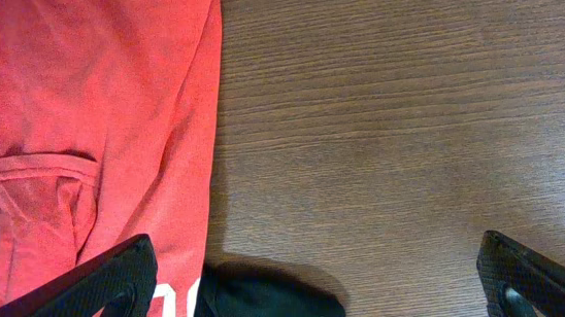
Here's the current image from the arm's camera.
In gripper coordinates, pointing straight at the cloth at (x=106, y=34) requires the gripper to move up.
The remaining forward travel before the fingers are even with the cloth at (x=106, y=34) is 14 cm.
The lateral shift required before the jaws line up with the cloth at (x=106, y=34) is 13 cm left.
